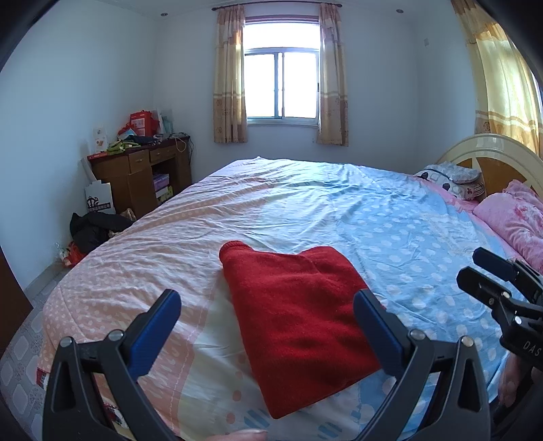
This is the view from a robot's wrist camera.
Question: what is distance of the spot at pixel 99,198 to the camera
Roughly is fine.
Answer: ~5ft.

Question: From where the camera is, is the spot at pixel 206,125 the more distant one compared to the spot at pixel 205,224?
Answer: Yep.

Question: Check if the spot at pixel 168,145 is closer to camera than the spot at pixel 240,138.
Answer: Yep.

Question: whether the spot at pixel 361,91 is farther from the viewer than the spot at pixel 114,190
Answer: Yep.

